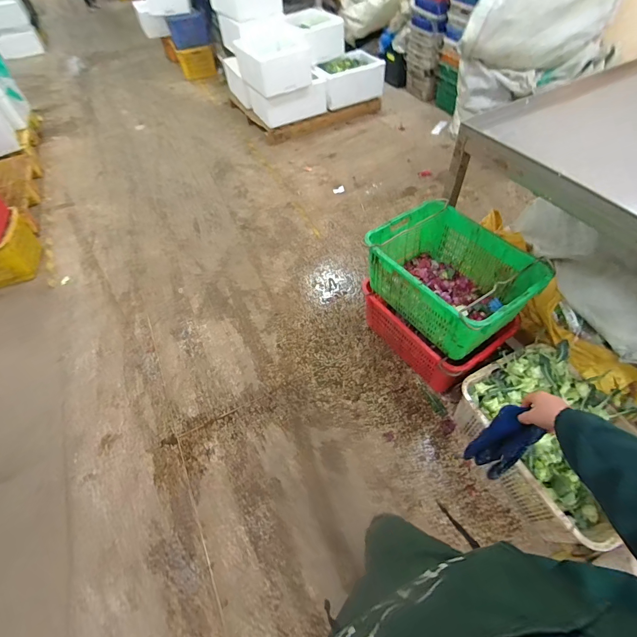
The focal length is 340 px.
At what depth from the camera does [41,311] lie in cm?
188.0

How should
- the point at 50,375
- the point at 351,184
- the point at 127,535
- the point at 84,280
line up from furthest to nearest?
the point at 351,184, the point at 84,280, the point at 50,375, the point at 127,535

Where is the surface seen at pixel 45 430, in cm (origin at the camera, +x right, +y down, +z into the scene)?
(-117.9, 48.4, 146.6)

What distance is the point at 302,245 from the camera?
2114 mm

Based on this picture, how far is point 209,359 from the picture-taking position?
1.690 m

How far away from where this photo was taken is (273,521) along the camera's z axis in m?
1.291

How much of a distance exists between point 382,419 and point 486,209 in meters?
1.711

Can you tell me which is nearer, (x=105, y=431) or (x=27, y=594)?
(x=27, y=594)

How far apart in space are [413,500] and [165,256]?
1.898 m

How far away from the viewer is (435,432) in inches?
56.83

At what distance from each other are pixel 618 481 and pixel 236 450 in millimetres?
1293

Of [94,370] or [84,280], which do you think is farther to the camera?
[84,280]

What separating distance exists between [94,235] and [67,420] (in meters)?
1.329

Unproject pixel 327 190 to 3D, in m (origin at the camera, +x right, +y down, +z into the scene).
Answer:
(0.067, -0.909, 2.412)

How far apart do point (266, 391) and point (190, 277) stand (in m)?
0.877

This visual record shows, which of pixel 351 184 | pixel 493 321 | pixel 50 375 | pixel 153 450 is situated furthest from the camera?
pixel 351 184

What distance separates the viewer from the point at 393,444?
1.425 meters

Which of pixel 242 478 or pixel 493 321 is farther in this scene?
pixel 242 478

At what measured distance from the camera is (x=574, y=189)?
1.013 meters

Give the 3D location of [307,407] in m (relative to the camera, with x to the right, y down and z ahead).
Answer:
(-0.048, 0.399, 1.530)

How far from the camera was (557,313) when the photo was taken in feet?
4.727

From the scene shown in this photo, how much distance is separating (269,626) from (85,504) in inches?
32.71

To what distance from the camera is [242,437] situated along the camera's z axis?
1.470m
